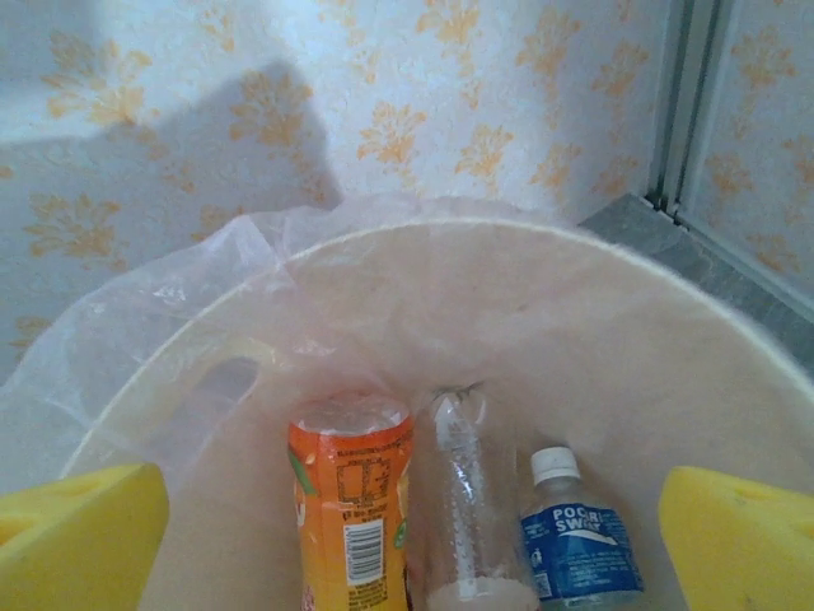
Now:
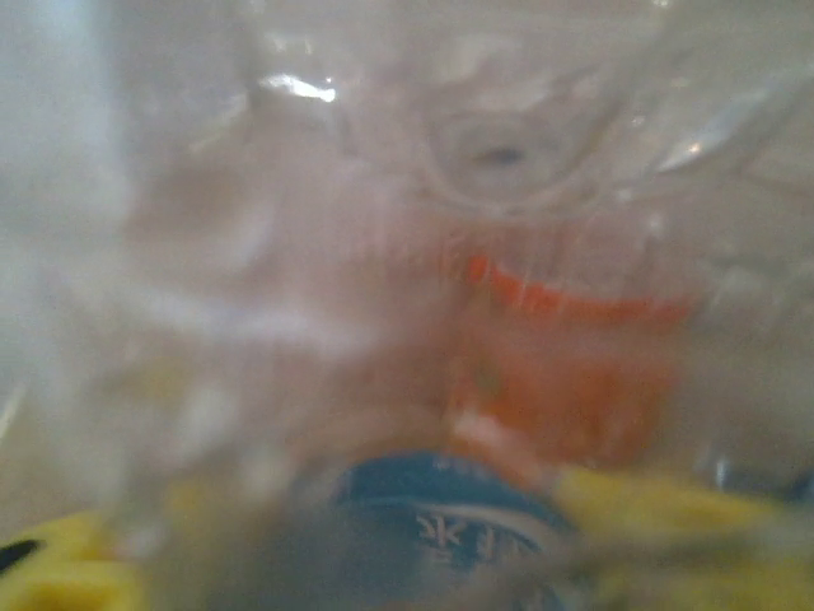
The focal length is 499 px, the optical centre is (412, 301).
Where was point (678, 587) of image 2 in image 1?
on the gripper
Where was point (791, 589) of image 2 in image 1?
on the gripper
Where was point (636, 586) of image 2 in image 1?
on the gripper
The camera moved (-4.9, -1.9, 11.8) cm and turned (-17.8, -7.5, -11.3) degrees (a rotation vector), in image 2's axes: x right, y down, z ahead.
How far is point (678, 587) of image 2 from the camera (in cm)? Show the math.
Same point in image 1: it moves with the camera, so can't triangulate
Depth ≈ 5.4 cm
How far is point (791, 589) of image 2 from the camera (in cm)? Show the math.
Same point in image 1: it moves with the camera, so can't triangulate
Depth ≈ 5.8 cm
